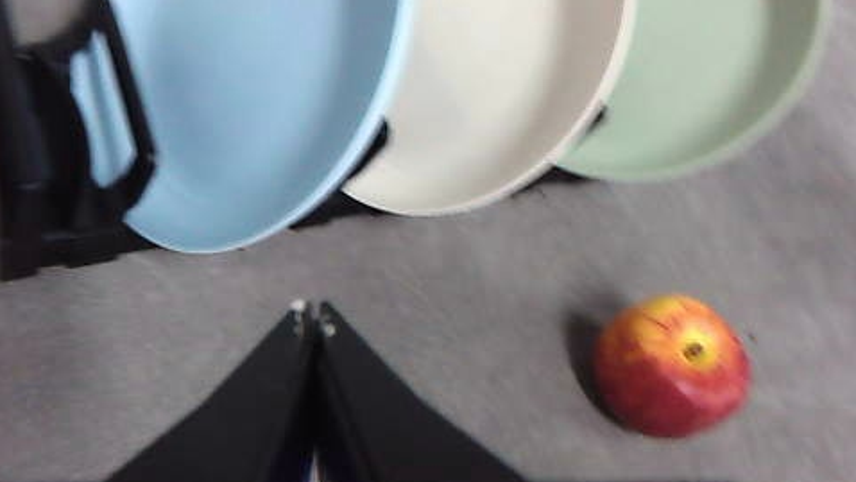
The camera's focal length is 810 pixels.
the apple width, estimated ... 7.6 cm
